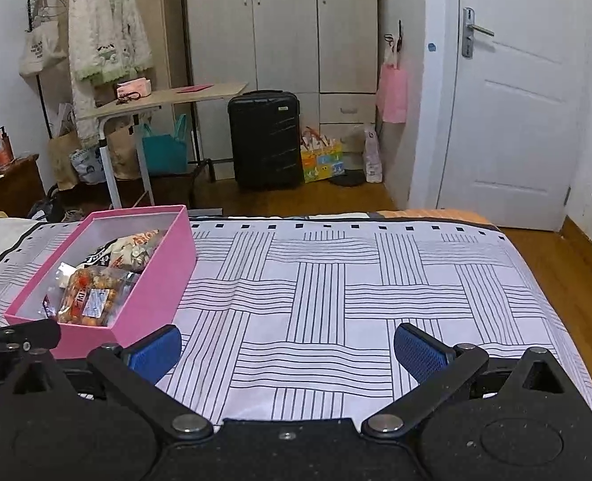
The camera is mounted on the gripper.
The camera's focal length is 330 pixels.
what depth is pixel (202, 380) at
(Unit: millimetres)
Roughly 356 mm from the viewpoint.
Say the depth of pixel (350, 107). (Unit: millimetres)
1764 mm, roughly.
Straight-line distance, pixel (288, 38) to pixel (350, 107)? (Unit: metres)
Straight line: 0.528 m.
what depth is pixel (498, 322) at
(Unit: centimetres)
Approximately 40.2 cm.
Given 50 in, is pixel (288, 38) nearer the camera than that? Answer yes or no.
no
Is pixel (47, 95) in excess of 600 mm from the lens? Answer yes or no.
yes
